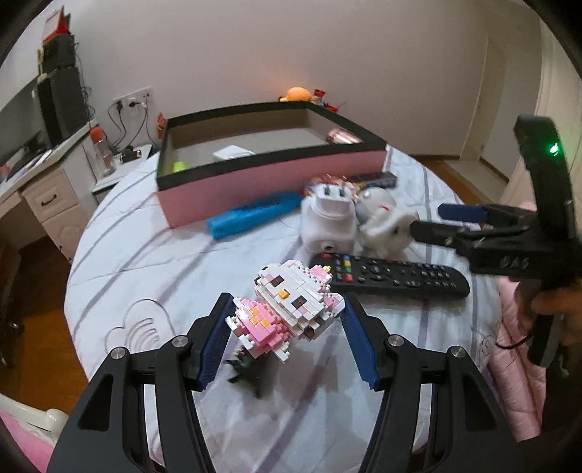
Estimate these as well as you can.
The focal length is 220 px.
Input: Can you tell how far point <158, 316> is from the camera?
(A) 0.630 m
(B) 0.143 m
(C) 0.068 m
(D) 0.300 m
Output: B
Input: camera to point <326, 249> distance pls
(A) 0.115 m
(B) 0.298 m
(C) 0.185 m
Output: C
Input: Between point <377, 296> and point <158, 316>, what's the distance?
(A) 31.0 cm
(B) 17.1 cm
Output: B
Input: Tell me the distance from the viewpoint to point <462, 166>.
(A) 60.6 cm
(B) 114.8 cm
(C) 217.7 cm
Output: C
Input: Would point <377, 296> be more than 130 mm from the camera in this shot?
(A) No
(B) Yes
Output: B
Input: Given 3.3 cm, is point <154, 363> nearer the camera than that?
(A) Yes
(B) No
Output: B
